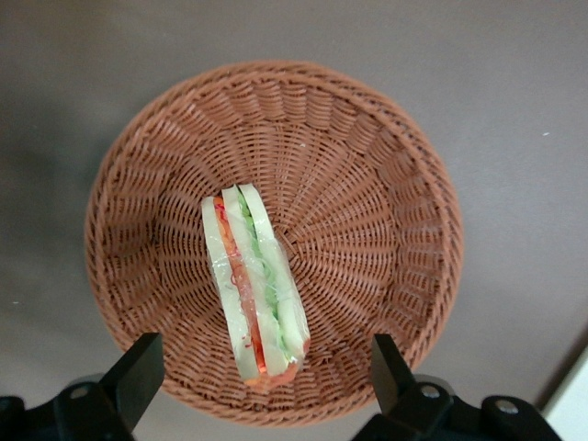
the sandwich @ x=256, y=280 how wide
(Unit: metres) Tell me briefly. The sandwich @ x=256, y=280 is approximately 0.050 metres in width.
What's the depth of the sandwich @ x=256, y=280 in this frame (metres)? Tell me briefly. The sandwich @ x=256, y=280 has a depth from the camera of 0.242 metres.
